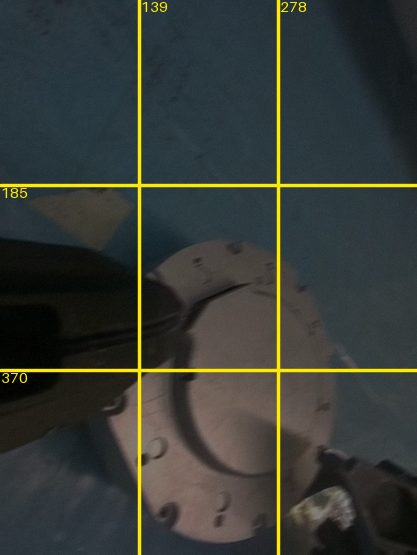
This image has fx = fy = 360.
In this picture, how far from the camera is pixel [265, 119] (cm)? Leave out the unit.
21.3

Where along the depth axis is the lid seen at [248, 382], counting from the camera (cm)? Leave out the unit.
11.6

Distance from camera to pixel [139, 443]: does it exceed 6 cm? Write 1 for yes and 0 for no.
1

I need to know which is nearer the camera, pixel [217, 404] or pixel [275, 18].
pixel [217, 404]

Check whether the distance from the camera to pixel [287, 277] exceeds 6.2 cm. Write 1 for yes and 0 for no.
1

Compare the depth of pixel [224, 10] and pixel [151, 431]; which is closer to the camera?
pixel [151, 431]

